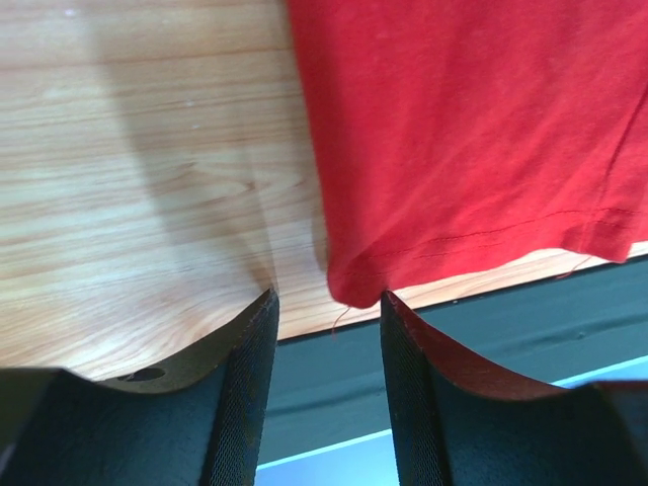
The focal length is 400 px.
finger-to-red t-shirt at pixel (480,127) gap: 7.9 cm
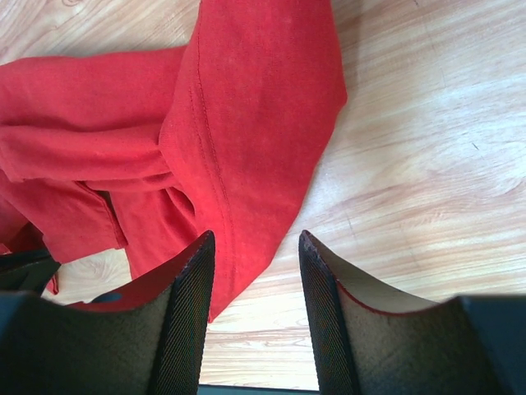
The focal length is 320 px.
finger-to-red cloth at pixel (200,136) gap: 6.2 cm
